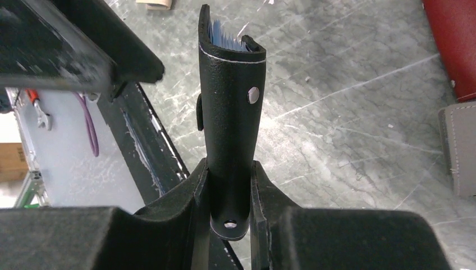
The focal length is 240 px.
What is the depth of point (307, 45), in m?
0.278
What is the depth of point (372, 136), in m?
0.242
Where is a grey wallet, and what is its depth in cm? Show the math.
Location: (460, 146)
Endpoints: (457, 103), (457, 194)
Span in the image = 194 - 103 = 91 px
Real span: about 7.3 cm
Depth = focal length * real span / span in the image = 240 * 7.3 / 91 = 19.3 cm
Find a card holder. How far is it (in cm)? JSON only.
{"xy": [230, 112], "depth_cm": 9.4}
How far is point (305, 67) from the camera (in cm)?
27.9
